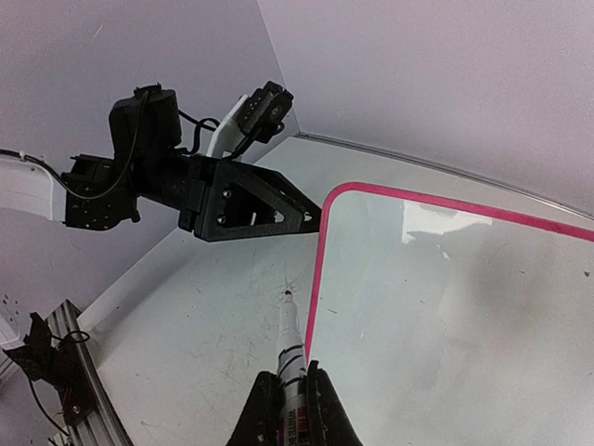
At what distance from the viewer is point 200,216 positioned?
255 millimetres

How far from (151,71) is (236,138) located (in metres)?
0.431

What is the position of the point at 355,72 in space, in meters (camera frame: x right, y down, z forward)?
(0.137, -0.319, 0.616)

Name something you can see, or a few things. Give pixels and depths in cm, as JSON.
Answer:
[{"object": "marker", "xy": [290, 339], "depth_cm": 10.7}]

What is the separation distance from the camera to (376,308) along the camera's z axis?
21.4 centimetres

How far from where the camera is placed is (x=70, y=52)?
432 mm

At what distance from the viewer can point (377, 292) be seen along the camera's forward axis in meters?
0.214

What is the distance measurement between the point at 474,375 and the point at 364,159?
562mm

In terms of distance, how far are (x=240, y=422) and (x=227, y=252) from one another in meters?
0.534

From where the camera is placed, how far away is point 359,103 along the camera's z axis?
66.8 cm

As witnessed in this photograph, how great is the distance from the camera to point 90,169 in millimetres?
293

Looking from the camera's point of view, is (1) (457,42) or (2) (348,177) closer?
(1) (457,42)

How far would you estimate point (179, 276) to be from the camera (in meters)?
0.580

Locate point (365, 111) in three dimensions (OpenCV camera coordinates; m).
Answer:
(0.168, -0.250, 0.671)

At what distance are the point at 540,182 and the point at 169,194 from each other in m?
0.596

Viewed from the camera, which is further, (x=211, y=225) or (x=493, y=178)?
(x=493, y=178)

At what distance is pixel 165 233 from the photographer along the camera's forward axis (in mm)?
706

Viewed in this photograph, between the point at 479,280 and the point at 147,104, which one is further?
the point at 147,104
